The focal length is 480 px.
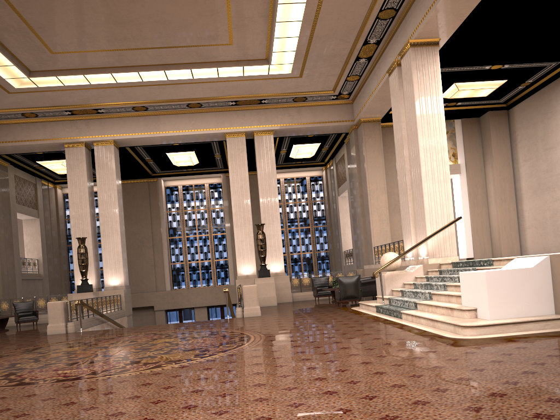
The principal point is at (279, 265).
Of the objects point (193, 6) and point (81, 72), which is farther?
point (81, 72)

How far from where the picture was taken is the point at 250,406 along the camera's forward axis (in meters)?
3.74

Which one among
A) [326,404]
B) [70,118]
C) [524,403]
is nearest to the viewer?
[524,403]

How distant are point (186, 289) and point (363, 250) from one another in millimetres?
9835

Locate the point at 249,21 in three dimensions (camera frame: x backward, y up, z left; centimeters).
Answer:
(-1216, 615, 78)

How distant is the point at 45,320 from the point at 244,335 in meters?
11.4

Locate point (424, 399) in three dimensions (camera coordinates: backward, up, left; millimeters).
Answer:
(-3523, -981, -1058)

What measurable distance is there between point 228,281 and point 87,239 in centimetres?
889

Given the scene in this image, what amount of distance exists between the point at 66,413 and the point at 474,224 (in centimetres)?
1714

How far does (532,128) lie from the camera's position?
16428mm

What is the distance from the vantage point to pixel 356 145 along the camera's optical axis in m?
18.0

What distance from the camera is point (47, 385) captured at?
5312mm

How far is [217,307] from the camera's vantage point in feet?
79.7

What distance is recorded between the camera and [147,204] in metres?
24.1

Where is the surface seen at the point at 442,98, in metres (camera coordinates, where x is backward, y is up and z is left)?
(-11.60, 4.02, -3.90)

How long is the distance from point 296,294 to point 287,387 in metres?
13.3

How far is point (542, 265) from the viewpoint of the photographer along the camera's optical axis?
6598mm

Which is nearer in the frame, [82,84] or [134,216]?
[82,84]

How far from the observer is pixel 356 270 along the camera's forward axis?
1799cm

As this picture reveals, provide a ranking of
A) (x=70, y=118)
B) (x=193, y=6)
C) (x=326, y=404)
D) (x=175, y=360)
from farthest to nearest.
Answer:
(x=70, y=118) > (x=193, y=6) > (x=175, y=360) > (x=326, y=404)

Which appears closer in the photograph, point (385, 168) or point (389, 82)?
point (389, 82)

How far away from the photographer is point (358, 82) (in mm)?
16208

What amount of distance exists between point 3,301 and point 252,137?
36.2 ft
